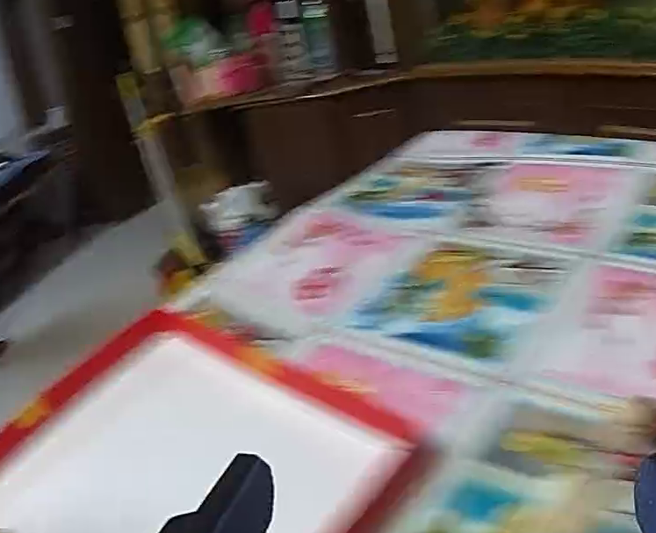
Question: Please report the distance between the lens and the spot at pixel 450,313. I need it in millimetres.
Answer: About 340 millimetres.

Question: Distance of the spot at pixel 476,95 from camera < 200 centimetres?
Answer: Yes.

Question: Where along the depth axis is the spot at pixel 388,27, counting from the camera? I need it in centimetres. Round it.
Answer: About 143 centimetres.

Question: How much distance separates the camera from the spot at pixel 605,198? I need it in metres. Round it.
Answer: About 0.41 metres.

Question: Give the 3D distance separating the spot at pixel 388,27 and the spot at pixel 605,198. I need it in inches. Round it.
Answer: About 47 inches.

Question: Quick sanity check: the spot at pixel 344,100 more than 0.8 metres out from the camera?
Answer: Yes.

